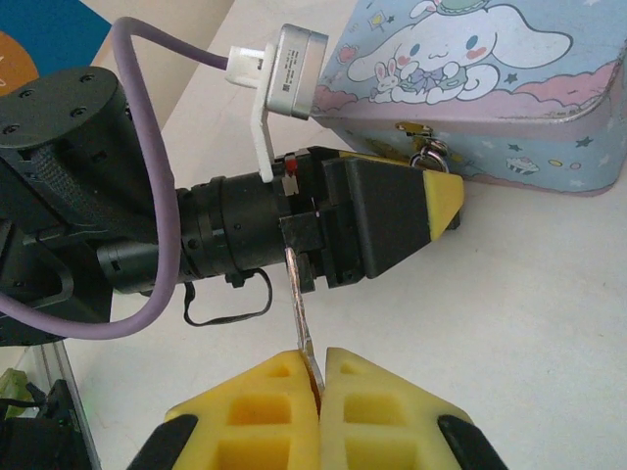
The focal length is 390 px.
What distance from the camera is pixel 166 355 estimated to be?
39.8cm

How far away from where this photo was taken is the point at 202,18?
2.382ft

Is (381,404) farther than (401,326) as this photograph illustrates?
No

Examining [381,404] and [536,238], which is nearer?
[381,404]

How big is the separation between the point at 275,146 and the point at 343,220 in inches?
9.88

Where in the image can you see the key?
[297,294]

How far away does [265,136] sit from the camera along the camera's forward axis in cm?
19.6

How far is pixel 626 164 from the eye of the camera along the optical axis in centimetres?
19.5

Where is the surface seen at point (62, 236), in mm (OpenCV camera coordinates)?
(-116, 1, 177)

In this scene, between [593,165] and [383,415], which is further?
[593,165]

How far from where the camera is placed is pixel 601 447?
0.16m

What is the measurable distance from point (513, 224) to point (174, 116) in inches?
23.31

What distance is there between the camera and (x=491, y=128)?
0.17 meters

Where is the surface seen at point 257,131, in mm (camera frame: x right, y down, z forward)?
(-27, -52, 193)

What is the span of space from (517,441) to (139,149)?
22.0cm

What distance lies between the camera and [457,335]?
218mm

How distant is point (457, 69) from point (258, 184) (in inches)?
4.55

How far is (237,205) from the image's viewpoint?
0.666 ft
